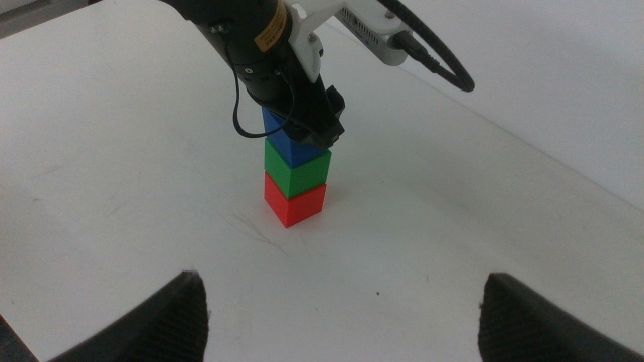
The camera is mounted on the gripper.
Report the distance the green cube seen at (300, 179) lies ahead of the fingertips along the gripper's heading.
33.9 centimeters more.

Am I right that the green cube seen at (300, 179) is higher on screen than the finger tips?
Yes.

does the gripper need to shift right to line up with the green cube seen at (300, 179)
No

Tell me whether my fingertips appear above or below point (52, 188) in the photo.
In the photo, the fingertips are below point (52, 188).

